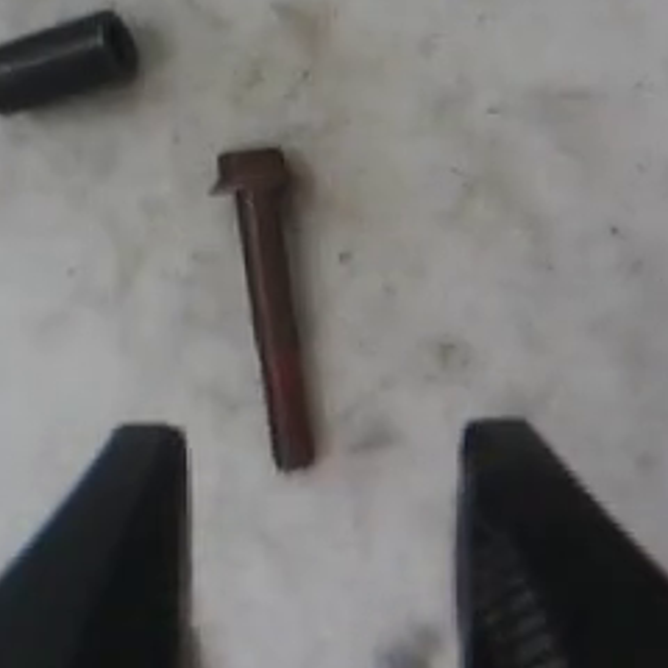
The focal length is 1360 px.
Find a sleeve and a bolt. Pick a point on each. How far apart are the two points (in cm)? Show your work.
Sleeve: pixel (59, 62), depth ≈ 31.9 cm
Bolt: pixel (271, 301), depth ≈ 30.5 cm
Difference across the image ≈ 7.4 cm
Depth difference = 31.9 - 30.5 = 1.4 cm
Distance = √(difference across the image² + depth difference²) = √(7.4² + 1.4²) = 7.5 cm
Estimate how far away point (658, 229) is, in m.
0.293
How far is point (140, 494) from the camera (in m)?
0.100
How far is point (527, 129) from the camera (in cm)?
30.2
